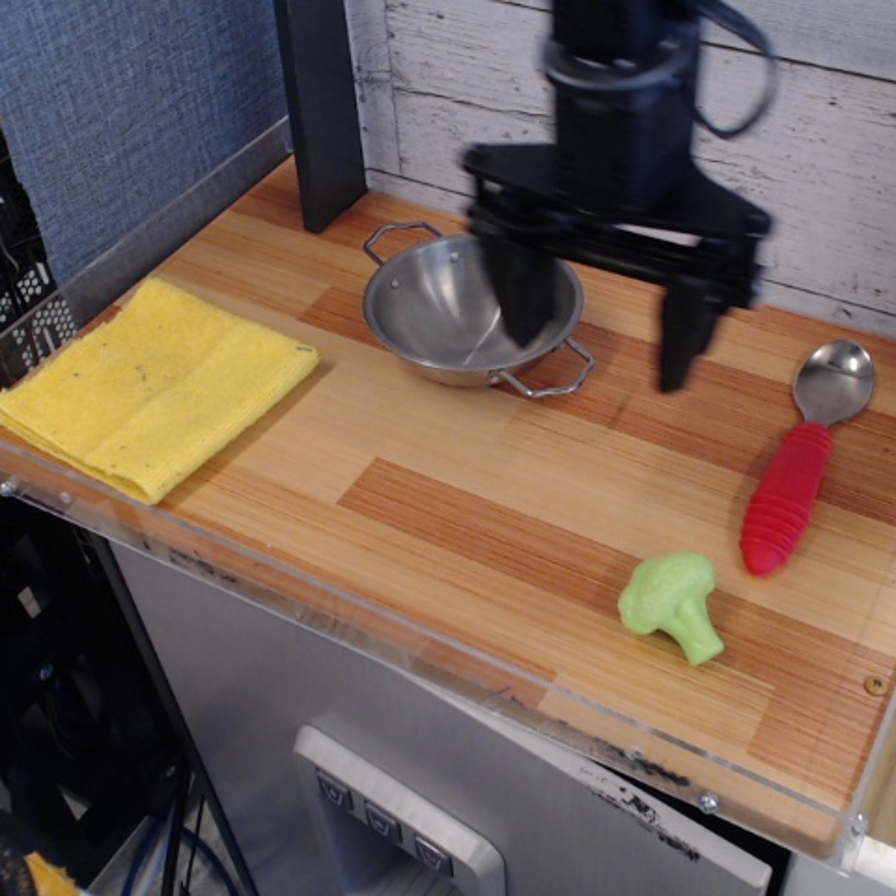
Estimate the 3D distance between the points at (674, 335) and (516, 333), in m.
0.062
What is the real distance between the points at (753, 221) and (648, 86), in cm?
5.4
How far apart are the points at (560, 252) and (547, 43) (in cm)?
7.1
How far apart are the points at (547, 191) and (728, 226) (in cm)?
5.7
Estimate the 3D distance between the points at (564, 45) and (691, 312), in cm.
8.8
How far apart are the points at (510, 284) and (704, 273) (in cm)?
6.8
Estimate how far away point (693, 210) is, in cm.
33.7
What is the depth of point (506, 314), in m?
0.388
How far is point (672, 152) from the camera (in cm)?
34.6
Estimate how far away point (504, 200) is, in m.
0.364
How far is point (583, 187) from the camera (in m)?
0.338
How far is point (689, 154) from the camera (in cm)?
35.8
